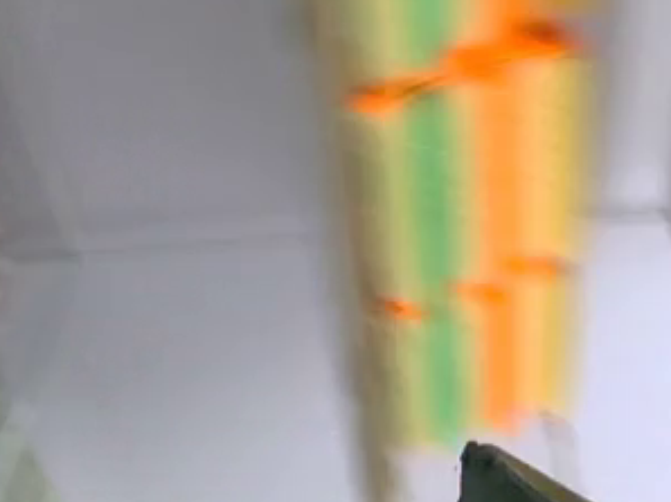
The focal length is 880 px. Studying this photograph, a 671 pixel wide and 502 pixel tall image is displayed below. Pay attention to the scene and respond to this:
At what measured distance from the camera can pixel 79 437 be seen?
594 mm

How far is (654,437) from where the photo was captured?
59.0 centimetres

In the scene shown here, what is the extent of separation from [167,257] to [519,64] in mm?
288

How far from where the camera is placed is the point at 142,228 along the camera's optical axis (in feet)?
1.617

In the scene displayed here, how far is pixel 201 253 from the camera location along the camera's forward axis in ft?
1.655

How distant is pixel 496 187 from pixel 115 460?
42.3 centimetres

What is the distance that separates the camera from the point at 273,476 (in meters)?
0.618

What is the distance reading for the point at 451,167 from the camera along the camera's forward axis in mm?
271

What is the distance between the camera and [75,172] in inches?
18.51

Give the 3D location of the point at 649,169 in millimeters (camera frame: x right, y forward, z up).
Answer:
(160, 480, 40)

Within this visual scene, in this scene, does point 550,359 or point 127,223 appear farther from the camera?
point 127,223

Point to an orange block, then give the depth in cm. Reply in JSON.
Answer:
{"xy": [467, 120], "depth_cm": 26.5}

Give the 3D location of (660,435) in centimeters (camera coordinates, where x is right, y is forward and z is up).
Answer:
(21.2, 59.0, -12.2)

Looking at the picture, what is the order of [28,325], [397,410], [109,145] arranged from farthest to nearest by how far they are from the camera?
[28,325] > [109,145] > [397,410]

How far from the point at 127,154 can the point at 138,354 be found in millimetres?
143

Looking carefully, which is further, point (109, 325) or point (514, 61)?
point (109, 325)

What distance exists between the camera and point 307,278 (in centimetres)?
51.5

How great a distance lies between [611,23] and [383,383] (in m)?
0.242
